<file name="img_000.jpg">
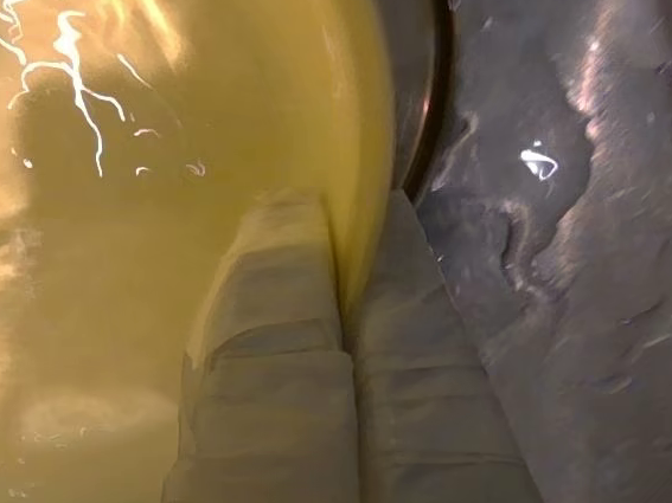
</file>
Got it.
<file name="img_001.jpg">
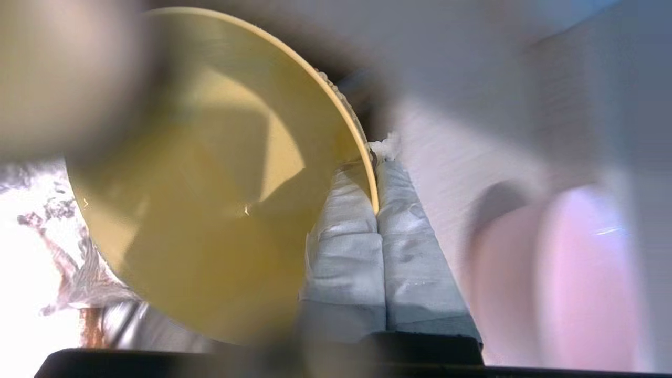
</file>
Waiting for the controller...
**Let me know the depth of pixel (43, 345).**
0.247 m

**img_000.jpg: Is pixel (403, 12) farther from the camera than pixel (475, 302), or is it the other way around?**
pixel (475, 302)

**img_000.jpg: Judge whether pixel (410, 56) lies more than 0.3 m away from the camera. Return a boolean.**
false

